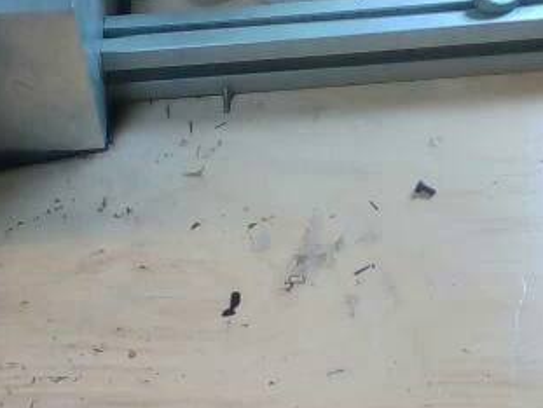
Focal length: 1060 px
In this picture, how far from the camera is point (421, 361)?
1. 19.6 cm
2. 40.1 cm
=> 2
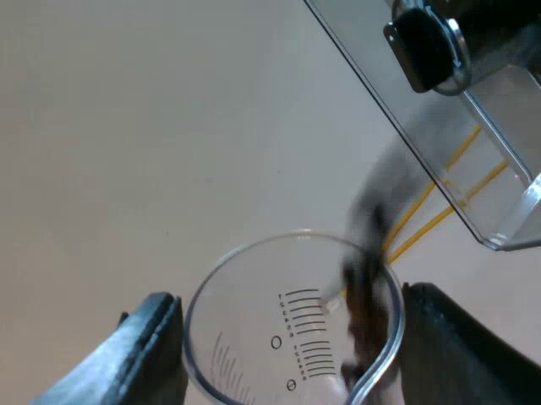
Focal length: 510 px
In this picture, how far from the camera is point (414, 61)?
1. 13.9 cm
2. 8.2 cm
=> 1
